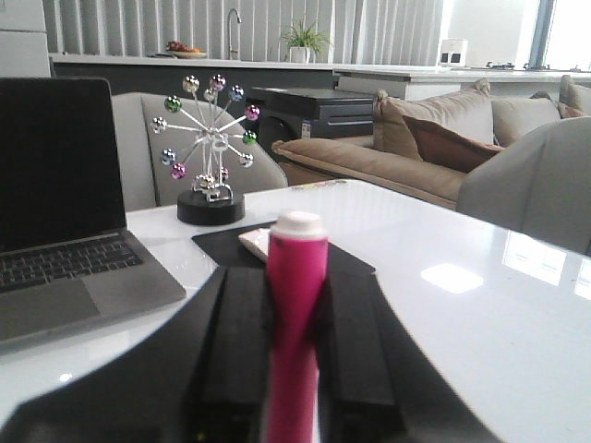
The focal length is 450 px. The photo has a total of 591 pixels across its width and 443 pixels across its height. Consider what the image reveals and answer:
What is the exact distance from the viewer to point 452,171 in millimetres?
1322

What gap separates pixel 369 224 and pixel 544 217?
0.42m

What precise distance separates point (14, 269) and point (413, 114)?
4.740 feet

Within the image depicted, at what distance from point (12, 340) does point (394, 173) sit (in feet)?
3.76

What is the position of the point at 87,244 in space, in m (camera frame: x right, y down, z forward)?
(-0.258, 0.053, 0.562)

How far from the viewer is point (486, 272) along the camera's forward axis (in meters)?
0.56

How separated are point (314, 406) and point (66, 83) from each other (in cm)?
55.0

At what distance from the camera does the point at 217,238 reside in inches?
24.45

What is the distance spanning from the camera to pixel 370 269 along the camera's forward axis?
556 mm

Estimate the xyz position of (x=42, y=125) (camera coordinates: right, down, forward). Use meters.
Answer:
(-0.300, -0.090, 0.540)

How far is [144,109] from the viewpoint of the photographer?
2.912ft

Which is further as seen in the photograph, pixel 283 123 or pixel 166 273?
pixel 283 123

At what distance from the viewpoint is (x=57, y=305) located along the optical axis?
428 millimetres

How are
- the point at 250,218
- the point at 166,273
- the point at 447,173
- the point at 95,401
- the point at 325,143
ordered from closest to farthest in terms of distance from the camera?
the point at 95,401
the point at 166,273
the point at 250,218
the point at 447,173
the point at 325,143

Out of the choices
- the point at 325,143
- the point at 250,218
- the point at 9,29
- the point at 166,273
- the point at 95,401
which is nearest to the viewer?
the point at 95,401

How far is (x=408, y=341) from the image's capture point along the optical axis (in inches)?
3.49

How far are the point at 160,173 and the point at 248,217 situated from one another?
10.50 inches

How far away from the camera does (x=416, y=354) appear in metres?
0.09

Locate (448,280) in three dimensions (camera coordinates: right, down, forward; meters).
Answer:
(0.181, 0.094, 0.541)

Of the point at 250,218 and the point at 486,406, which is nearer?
the point at 486,406

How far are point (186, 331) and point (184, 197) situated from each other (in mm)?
625

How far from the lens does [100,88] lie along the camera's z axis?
57.2cm
